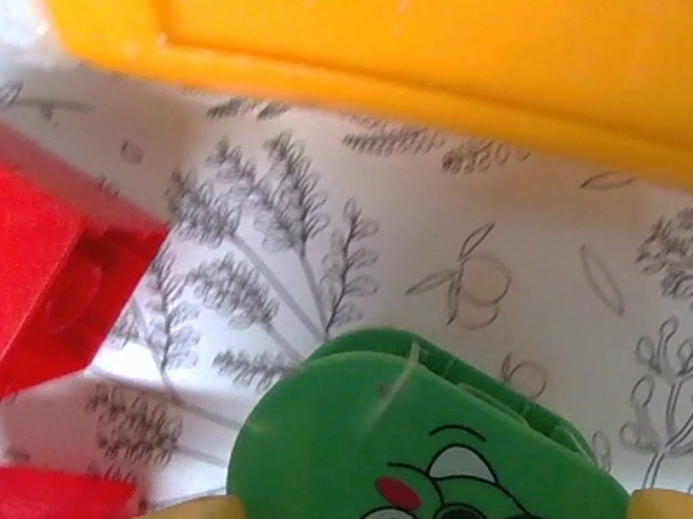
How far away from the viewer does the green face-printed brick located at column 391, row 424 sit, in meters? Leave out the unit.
0.093
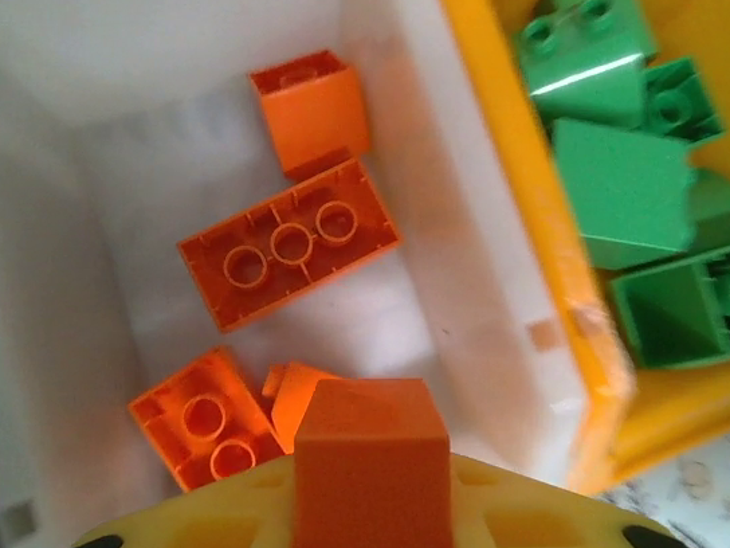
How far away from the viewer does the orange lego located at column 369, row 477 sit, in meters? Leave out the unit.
0.061
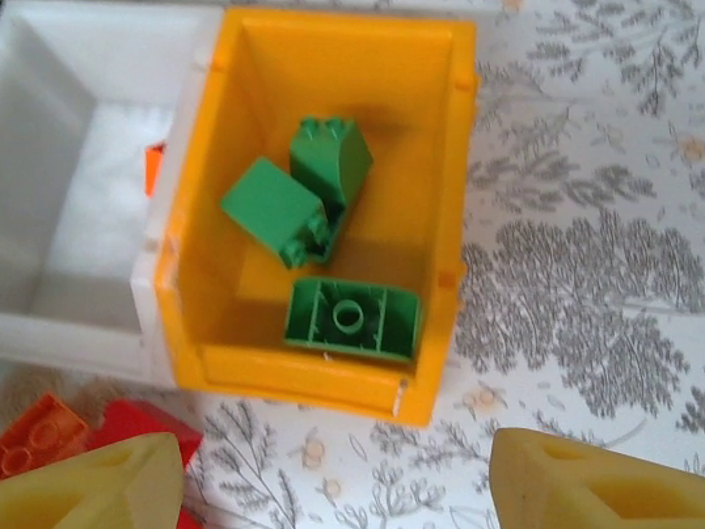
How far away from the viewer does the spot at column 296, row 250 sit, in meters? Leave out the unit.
0.235
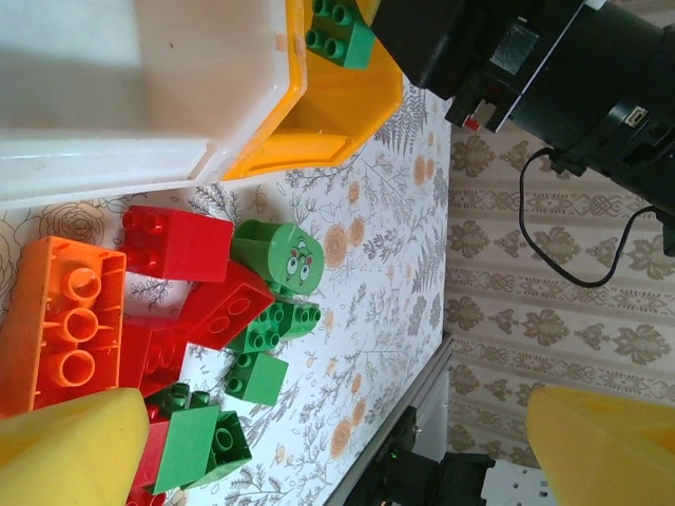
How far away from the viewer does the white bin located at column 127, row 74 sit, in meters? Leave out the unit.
0.185
